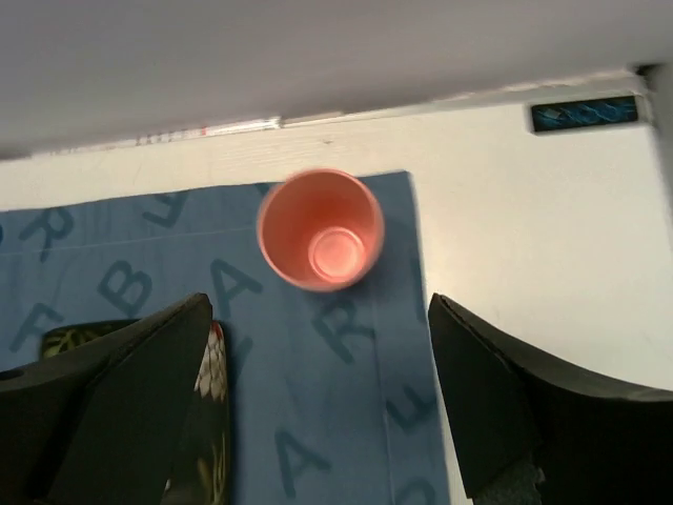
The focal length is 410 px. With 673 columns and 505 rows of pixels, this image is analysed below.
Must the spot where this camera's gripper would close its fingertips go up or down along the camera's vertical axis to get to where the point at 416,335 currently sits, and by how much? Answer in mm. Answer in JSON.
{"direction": "down", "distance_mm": 56}

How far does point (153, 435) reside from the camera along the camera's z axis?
10.5cm

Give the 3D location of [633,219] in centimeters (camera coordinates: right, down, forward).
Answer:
(29.1, -3.9, 39.9)

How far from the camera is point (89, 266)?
438 millimetres

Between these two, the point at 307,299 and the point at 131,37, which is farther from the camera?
the point at 307,299

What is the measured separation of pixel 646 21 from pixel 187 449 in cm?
56.6

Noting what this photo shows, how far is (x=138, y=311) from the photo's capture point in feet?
1.39

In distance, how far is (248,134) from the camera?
45.3cm

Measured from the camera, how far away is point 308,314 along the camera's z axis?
0.41 metres

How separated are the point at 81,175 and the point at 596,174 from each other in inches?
21.73

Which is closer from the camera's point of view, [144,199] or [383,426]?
[383,426]

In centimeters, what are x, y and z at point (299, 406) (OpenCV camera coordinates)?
(-3.6, 14.2, 39.5)

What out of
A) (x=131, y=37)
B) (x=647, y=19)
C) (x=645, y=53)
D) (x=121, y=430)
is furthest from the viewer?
(x=645, y=53)

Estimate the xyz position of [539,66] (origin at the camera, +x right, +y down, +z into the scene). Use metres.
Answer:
(0.203, -0.192, 0.408)

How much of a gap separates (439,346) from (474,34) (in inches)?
12.62

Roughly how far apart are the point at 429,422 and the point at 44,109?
1.583ft

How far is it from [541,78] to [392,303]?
284mm

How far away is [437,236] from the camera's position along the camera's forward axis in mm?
411

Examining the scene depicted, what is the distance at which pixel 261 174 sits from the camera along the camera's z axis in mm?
443

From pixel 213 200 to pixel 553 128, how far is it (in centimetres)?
36.2

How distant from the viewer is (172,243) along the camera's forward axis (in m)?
0.43

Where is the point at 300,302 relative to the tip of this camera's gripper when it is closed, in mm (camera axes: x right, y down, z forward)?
(-30, 27, 261)

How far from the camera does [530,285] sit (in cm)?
39.5

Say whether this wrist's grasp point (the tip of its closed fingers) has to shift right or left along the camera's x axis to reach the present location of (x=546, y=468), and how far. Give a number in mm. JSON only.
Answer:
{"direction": "right", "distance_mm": 42}

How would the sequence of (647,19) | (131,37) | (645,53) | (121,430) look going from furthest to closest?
(645,53) > (647,19) > (131,37) > (121,430)

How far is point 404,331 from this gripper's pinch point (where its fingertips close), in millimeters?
262

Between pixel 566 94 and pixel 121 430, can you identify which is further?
pixel 566 94
